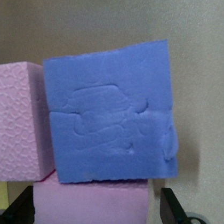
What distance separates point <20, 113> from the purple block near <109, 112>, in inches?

Around 1.7 in, point to point.

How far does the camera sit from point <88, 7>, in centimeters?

I'd estimate 15.1 cm.

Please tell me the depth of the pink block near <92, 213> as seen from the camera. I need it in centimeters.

I'd say 10.4 cm.

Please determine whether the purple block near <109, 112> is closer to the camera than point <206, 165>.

Yes.

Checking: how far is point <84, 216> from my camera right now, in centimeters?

Close to 10.5 cm.

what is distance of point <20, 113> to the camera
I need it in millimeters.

100 mm.

